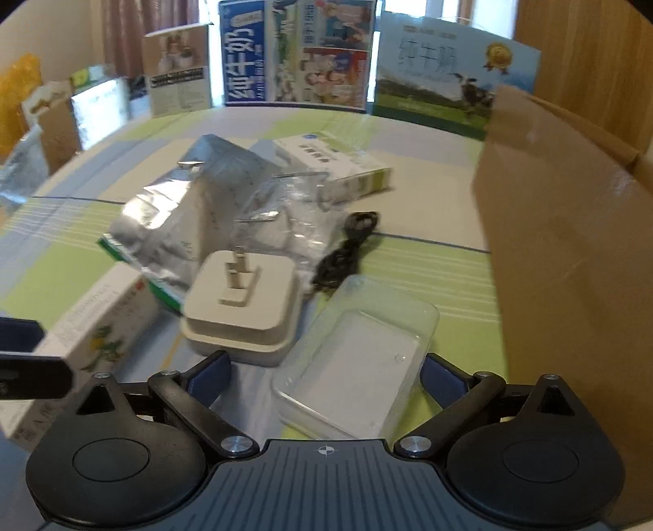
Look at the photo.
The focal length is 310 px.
Would a 4 centimetres slot accommodate the white plug adapter widthwise? True or false?
=> false
Measure how far the white plug adapter seen at [243, 301] and the brown cardboard box seen at [565, 199] are from each other. Use centimeters.
=> 17.1
Let me know the depth of the white plug adapter. Use centimeters.
=> 14.9
